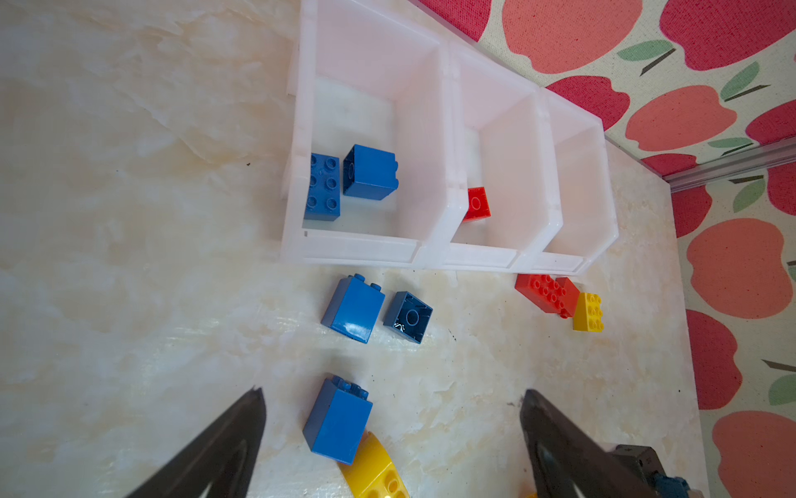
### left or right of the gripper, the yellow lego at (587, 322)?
Right.

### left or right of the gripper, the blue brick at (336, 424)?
Left.

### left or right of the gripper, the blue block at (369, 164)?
Left.

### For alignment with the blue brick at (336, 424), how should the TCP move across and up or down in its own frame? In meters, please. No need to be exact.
Left by 0.04 m, down by 0.10 m.

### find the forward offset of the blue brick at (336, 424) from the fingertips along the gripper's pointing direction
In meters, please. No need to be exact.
0.06 m.

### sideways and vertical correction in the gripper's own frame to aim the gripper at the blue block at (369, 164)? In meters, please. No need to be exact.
Left by 0.02 m, up by 0.04 m.

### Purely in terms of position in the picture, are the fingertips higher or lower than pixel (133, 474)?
Higher.

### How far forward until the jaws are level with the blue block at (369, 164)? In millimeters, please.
172 mm.

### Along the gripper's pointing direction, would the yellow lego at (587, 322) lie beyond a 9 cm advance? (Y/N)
Y.

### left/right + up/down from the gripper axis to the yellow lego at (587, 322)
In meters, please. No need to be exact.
Right by 0.25 m, down by 0.16 m.

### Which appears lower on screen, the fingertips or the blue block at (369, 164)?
The fingertips.

